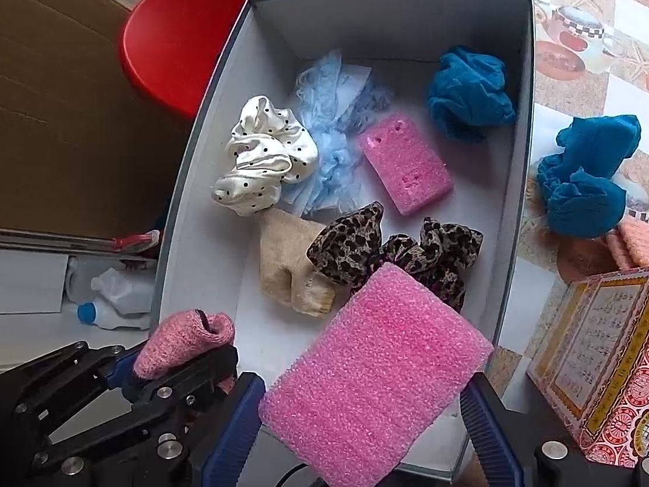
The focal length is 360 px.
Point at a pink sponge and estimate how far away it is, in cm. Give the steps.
Location: (396, 355)
Edge pixels: (321, 333), (426, 428)
Span in the image = √((426 - 321)² + (428 - 333)²) = 142 px
Actual span ≈ 4.5 cm
Distance = focal length × actual span / span in the image = 360 × 4.5 / 142 = 11.4 cm
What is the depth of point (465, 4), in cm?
17.5
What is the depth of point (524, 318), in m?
0.238
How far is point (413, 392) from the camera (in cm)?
10.5
